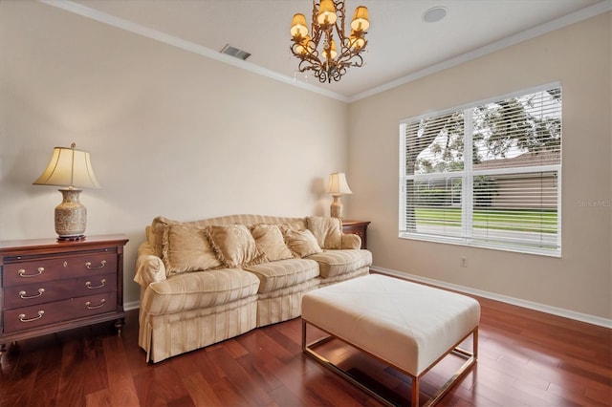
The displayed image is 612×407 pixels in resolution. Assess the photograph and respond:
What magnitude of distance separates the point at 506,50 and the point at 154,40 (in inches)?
147

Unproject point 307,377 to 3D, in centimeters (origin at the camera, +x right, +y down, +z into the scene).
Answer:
(1, 110, 178)

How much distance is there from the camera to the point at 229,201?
137 inches

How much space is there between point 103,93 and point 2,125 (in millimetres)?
782

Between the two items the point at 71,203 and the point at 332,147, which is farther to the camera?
the point at 332,147

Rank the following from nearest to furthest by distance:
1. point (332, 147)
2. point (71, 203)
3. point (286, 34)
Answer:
point (71, 203)
point (286, 34)
point (332, 147)

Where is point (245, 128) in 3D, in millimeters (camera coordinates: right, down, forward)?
(-771, -953, 3596)

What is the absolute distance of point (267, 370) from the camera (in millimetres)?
1862

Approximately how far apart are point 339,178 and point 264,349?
8.79 ft

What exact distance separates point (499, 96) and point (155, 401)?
13.3 ft

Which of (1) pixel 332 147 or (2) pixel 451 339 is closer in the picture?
(2) pixel 451 339

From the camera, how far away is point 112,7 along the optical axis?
8.36 feet

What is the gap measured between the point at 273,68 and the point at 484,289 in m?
3.73

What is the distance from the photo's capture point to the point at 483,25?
9.20 ft

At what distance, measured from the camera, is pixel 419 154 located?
3.96 meters

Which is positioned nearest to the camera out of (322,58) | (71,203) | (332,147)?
(71,203)

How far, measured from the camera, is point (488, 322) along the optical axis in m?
2.60

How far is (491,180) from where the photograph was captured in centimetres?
324

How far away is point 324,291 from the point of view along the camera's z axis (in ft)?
6.83

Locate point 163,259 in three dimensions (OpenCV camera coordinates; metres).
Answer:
(-1.18, 0.47, 2.36)

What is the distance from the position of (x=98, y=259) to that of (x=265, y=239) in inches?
56.2

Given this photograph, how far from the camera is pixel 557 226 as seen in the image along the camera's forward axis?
2783 mm

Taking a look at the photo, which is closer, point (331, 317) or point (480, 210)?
point (331, 317)
